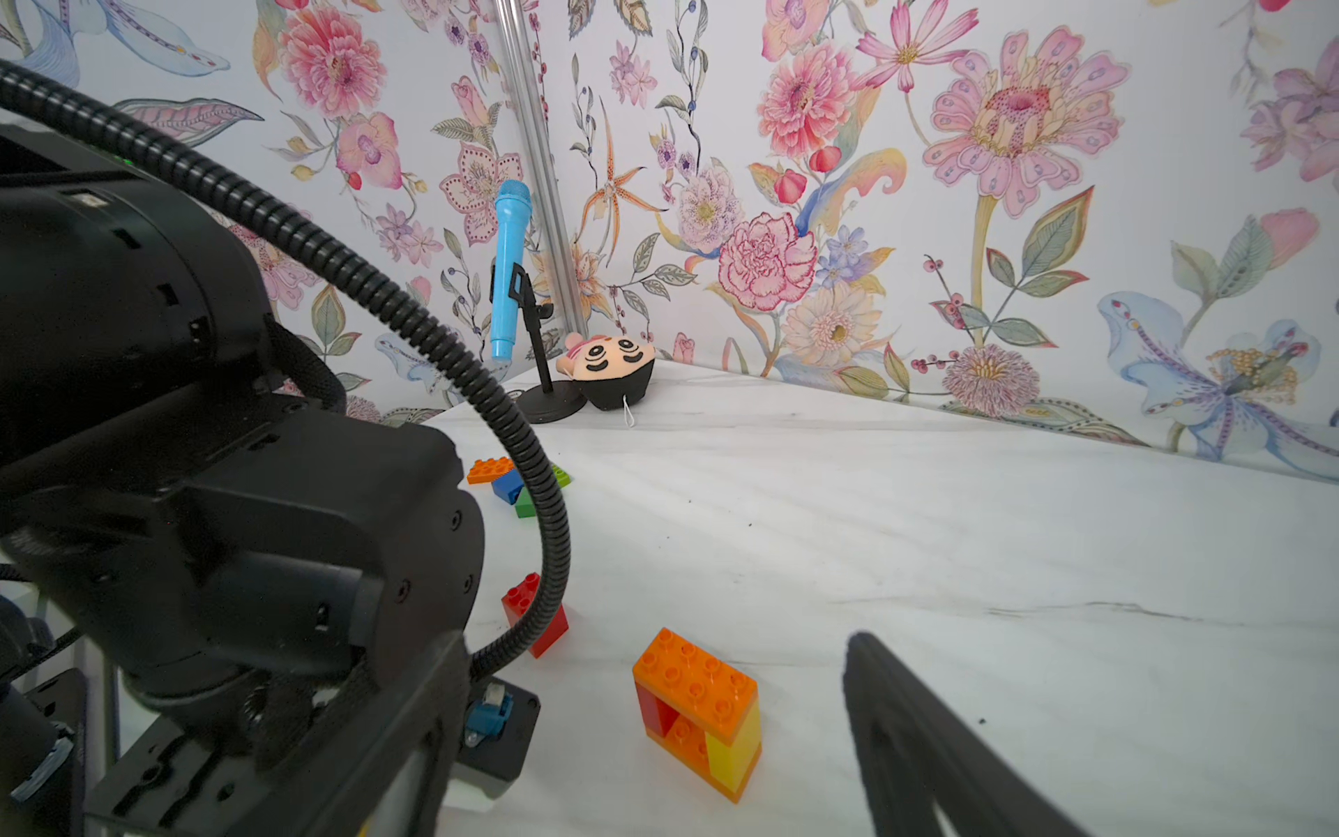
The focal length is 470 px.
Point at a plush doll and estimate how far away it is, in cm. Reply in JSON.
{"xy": [607, 364], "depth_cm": 63.3}
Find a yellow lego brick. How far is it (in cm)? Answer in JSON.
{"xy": [727, 757], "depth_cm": 23.9}
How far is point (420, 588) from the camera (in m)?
0.123
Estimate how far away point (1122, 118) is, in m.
0.410
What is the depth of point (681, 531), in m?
0.443
